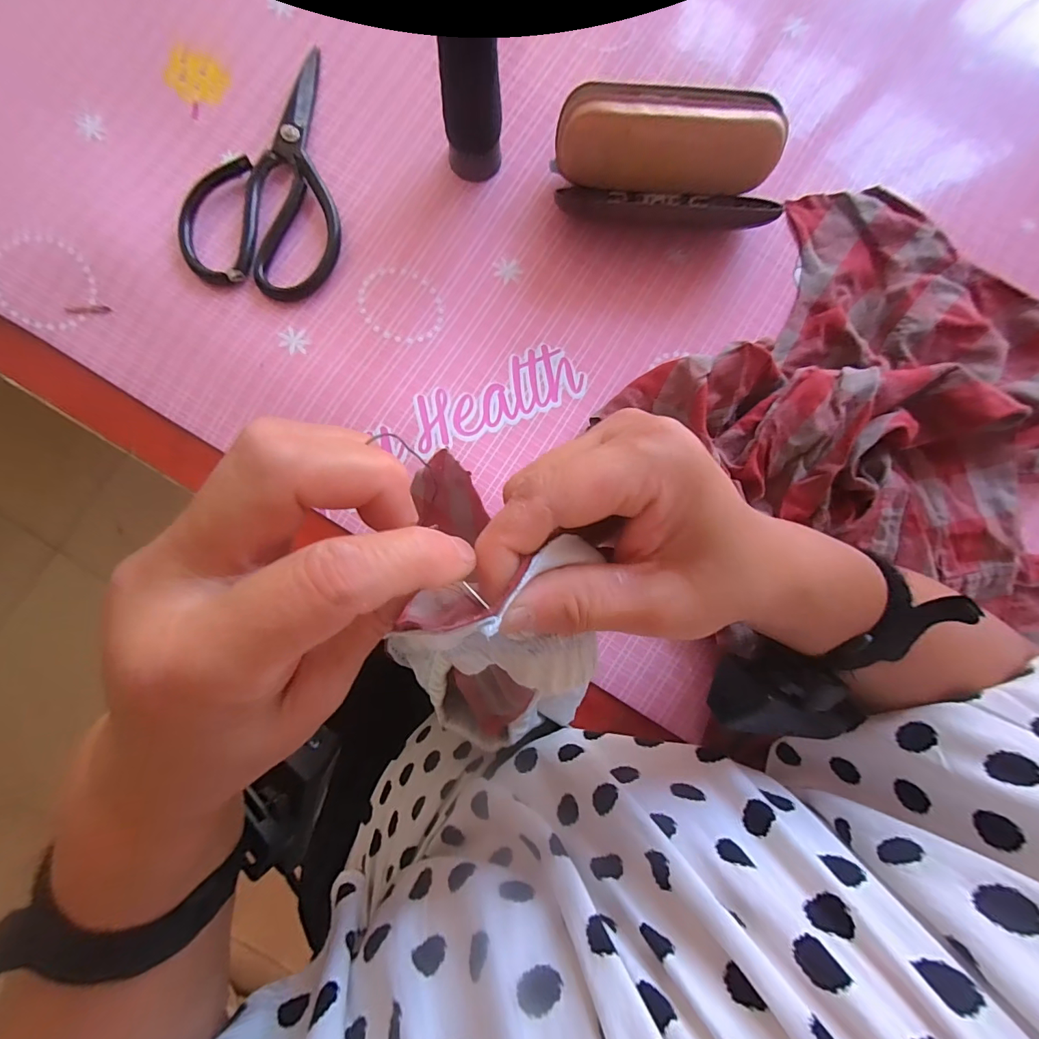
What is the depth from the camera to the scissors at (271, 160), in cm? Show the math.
Edges: (321, 62), (176, 231)
Real span across the view ≈ 16.1 cm
Span in the image = √((321 − 176)² + (231 − 62)²) = 223 px
Focal length ≈ 460 px
Distance = focal length × real span / span in the image = 460 × 16.1 / 223 = 33.2 cm
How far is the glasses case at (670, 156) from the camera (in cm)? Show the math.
Edges: (555, 142), (781, 158)
Real span across the view ≈ 16.3 cm
Span in the image = √((781 − 555)² + (158 − 142)²) = 227 px
Distance = focal length × real span / span in the image = 460 × 16.3 / 227 = 33.0 cm
